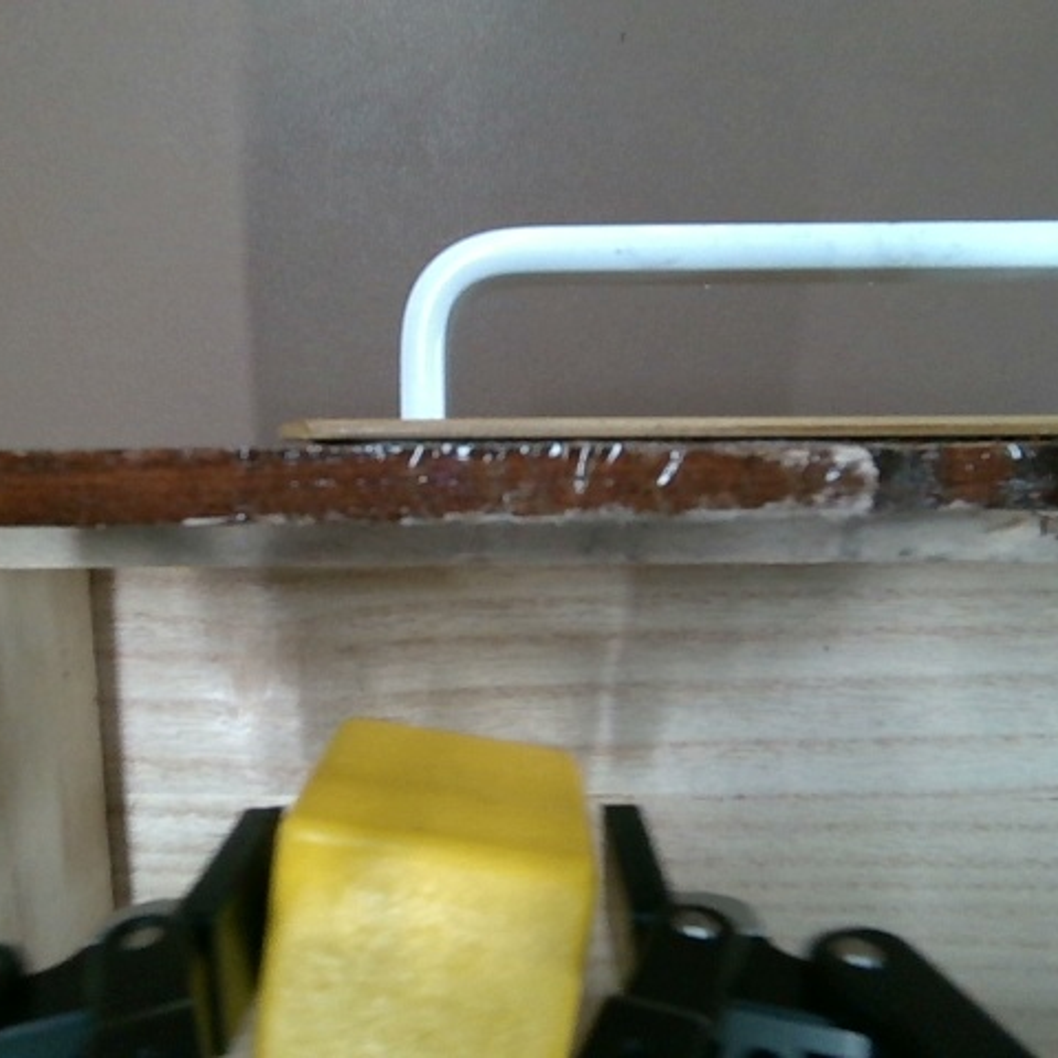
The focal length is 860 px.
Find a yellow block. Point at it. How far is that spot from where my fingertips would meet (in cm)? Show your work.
Where the fingertips would meet: pixel (442, 842), depth ~ 16.4 cm
Yellow block: pixel (428, 904), depth ~ 12.5 cm
Ahead = object depth - fingertip depth = 12.5 - 16.4 = -3.9 cm
Right of the fingertips ~ 0.0 cm
Down from the fingertips ~ -0.5 cm
Straight-line distance = sqrt(ahead**2 + right**2 + down**2) = sqrt((-3.9)**2 + 0.0**2 + (-0.5)**2) = 3.9 cm
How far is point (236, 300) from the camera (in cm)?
26.5
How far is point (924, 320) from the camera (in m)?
0.27
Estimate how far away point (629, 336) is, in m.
0.27
